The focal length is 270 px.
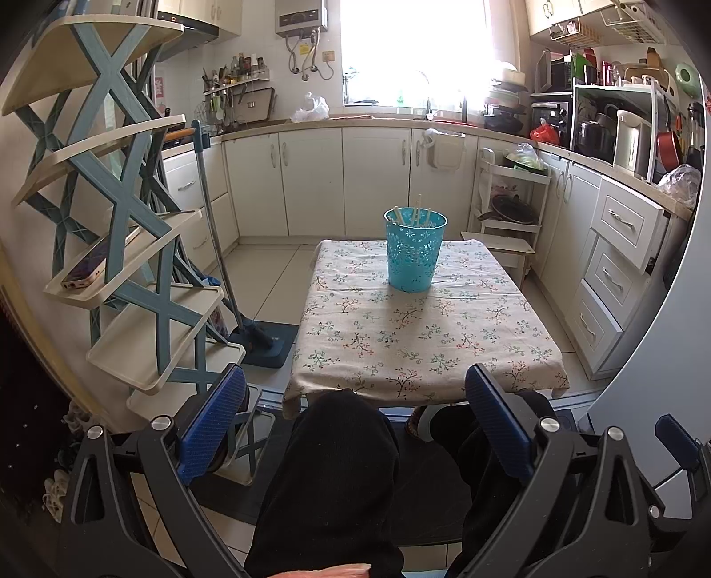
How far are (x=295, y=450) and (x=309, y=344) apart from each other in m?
0.238

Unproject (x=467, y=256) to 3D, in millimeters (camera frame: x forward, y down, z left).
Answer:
(733, -93, -325)

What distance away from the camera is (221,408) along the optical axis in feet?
0.287

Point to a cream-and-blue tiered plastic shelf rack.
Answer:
(120,214)

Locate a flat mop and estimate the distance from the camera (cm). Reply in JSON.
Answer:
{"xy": [262, 343], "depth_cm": 95.3}

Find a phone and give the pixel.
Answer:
(96, 262)

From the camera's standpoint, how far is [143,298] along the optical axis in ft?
0.921

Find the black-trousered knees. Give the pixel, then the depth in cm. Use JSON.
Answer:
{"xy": [329, 467], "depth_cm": 22.3}

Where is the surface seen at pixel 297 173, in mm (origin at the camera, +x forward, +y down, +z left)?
(1488, -677, 327)

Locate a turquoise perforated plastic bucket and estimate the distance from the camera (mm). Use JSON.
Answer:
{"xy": [414, 254], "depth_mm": 545}

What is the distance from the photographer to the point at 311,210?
5.316 ft

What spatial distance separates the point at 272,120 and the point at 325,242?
1544mm

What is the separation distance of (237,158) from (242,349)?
1367 mm

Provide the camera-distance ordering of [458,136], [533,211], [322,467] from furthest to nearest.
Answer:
[533,211], [458,136], [322,467]

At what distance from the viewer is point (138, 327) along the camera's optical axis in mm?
403

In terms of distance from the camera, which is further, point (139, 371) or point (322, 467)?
point (139, 371)

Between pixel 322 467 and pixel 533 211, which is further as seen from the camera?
pixel 533 211

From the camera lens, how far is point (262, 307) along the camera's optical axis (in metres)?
1.273

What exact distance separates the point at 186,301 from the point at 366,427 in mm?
406

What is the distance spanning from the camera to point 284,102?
166.5cm

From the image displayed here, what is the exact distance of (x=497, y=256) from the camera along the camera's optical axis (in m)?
1.229

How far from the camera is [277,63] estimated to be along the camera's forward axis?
1.472 m
